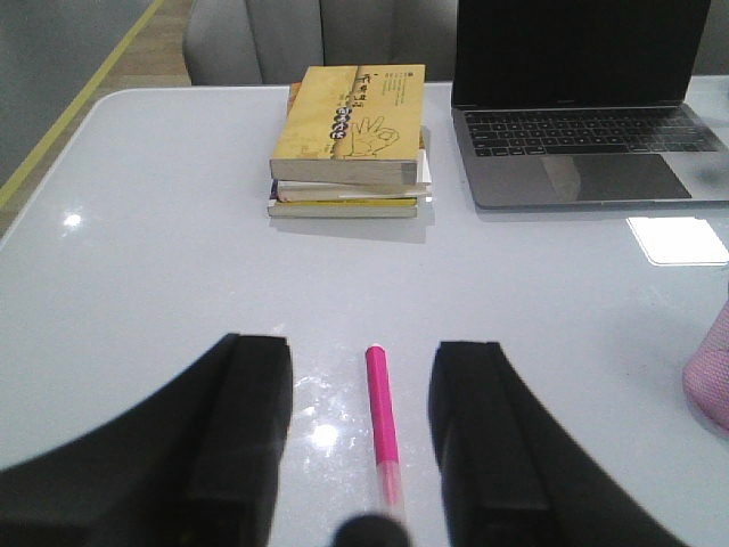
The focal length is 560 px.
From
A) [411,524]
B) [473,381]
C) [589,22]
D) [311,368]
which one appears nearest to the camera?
[473,381]

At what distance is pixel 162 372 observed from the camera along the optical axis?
43.9 centimetres

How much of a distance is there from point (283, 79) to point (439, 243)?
0.624 m

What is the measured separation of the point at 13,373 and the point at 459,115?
0.548 m

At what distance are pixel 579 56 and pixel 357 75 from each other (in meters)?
0.277

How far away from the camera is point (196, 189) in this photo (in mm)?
618

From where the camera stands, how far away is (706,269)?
0.513 meters

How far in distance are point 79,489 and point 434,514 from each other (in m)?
0.334

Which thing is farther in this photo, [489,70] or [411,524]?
[489,70]

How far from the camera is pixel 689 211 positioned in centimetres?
57.5

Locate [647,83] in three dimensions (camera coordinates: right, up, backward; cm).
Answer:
(35.8, 20.9, -71.6)

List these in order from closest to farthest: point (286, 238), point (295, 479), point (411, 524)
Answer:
point (411, 524) → point (295, 479) → point (286, 238)

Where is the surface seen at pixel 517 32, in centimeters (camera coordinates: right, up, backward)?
(18.4, 26.0, -67.9)

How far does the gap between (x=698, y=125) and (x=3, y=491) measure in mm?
783

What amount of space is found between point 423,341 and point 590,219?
237 mm

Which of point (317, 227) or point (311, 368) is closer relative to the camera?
point (311, 368)

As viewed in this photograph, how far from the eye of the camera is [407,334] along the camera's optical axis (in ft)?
1.520

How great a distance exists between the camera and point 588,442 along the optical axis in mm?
392

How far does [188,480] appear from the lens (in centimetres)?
7.7

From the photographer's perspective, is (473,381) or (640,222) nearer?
(473,381)

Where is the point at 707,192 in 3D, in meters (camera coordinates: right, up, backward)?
(0.356, 0.058, -0.586)

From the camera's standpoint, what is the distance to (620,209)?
57.8 cm

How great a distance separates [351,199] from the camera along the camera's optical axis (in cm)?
57.1
